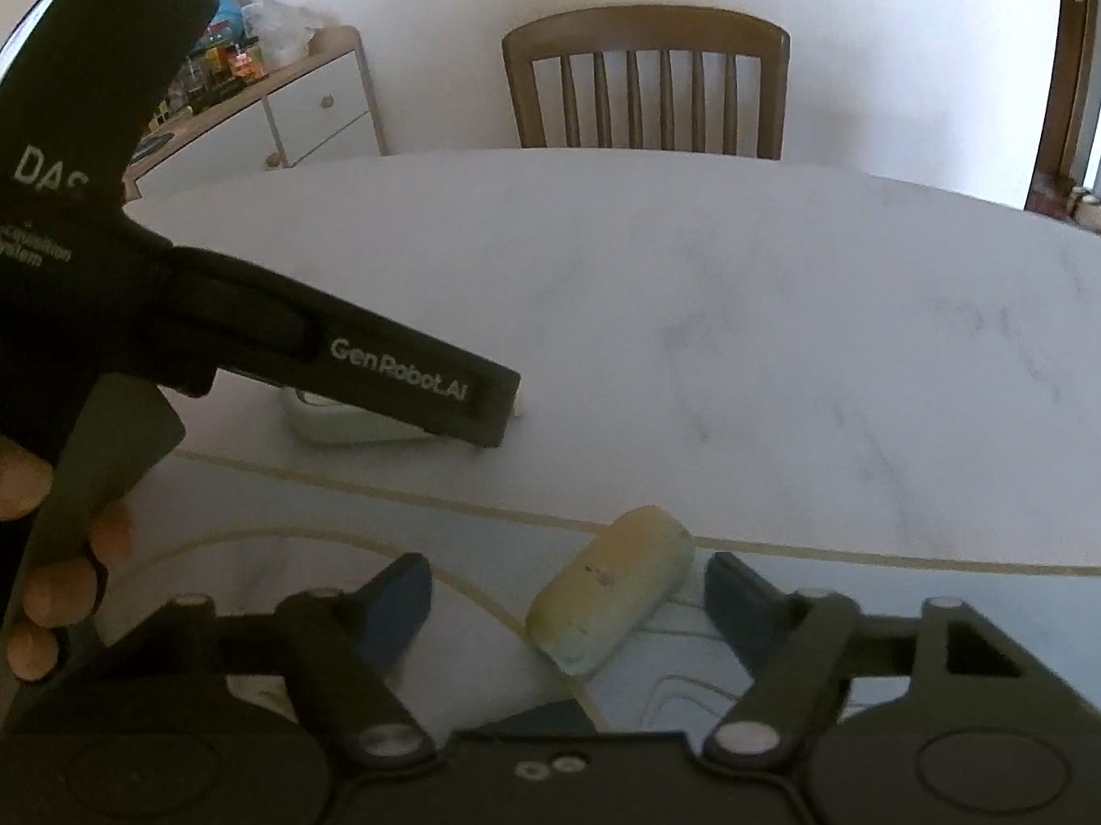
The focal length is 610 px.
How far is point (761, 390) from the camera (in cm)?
19.1
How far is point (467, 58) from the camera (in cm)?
85.2
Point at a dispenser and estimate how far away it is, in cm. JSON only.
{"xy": [339, 423], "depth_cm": 18.9}
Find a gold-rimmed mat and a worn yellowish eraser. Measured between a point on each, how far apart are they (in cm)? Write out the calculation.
Gold-rimmed mat: pixel (908, 601), depth ~ 13.3 cm
Worn yellowish eraser: pixel (612, 588), depth ~ 13.2 cm
Difference in the image plane ~ 7.8 cm
Depth difference = 13.3 - 13.2 = 0.1 cm
Distance = sqrt(difference in the image plane**2 + depth difference**2) = sqrt(7.8**2 + 0.1**2) = 7.8 cm
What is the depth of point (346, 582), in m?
0.15
